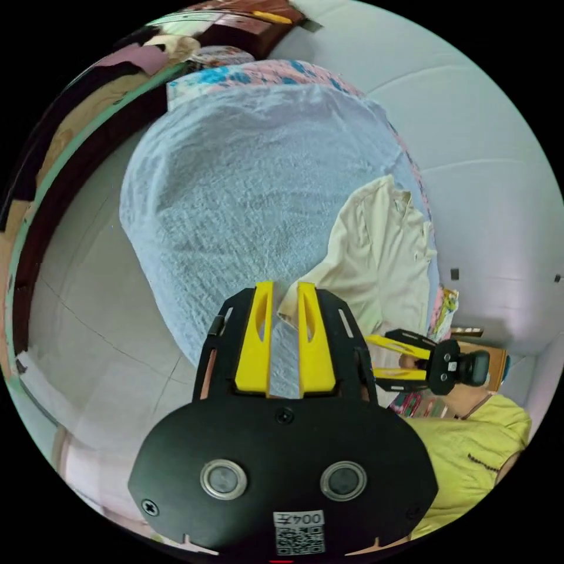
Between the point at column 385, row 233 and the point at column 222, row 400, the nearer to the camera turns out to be the point at column 222, row 400.
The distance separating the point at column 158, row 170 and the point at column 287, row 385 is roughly 37.6 cm.
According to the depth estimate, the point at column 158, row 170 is 13.5 cm from the camera.
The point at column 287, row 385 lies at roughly 26.2 cm from the camera.
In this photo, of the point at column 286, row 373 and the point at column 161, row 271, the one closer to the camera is the point at column 161, row 271.
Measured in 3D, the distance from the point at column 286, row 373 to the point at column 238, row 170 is 32.6 cm.
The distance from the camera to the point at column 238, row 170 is 19.5 cm.
